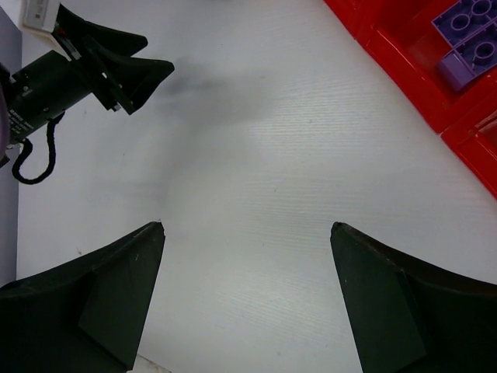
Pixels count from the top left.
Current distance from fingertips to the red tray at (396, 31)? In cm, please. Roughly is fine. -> 26
